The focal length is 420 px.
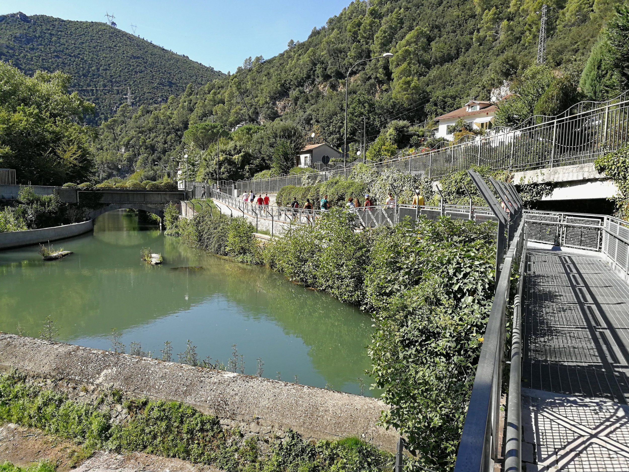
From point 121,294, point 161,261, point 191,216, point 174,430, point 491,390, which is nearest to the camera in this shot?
point 491,390

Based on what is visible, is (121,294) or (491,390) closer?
(491,390)

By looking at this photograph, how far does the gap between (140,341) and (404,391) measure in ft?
31.1

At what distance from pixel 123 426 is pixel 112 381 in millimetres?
781

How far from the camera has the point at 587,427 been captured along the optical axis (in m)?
3.07

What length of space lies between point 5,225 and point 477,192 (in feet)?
96.3

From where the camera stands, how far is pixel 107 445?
6688mm

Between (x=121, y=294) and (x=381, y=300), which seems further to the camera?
(x=121, y=294)

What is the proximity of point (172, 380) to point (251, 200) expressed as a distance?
2611cm

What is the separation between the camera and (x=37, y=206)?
1320 inches

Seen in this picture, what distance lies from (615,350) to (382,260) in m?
6.57

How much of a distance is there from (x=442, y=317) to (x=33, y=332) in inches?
504

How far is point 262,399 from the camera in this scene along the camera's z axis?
624 centimetres

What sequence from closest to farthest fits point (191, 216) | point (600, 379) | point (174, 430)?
point (600, 379) < point (174, 430) < point (191, 216)

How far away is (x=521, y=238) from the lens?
7.55m

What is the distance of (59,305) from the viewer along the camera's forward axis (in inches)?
642

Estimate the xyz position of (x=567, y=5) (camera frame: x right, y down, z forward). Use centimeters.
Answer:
(4565, -4154, 7662)

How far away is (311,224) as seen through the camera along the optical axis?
19922 millimetres

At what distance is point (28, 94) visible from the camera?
151 ft

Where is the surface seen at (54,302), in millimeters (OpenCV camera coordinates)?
(-10191, 2623, 16625)

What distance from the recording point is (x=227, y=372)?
7.04 meters

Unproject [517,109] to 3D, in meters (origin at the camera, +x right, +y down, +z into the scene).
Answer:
(13.50, -8.41, 28.25)
